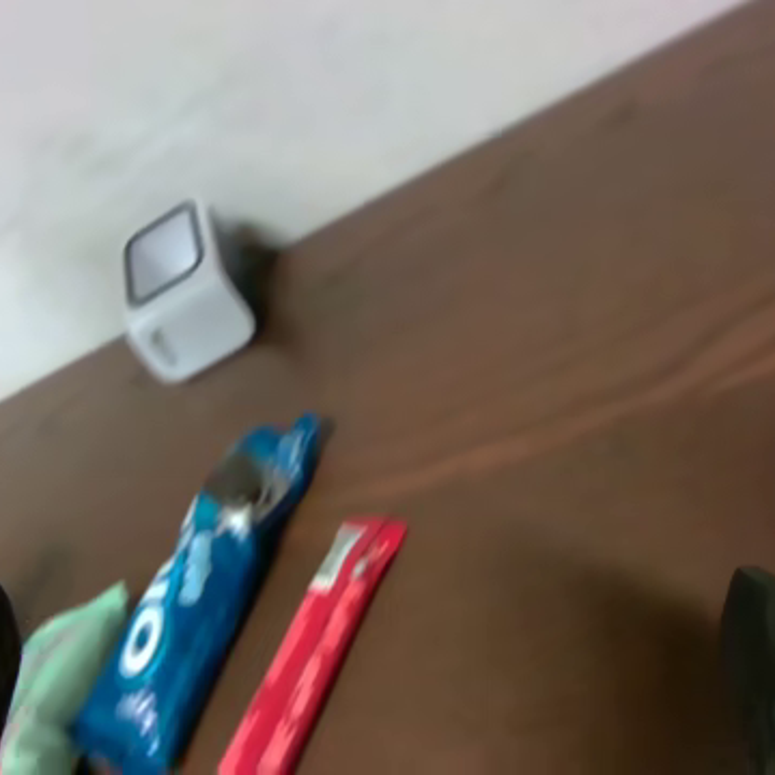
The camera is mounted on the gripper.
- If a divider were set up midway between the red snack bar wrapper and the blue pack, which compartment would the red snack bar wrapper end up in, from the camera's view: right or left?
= right
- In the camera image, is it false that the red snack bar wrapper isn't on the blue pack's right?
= yes
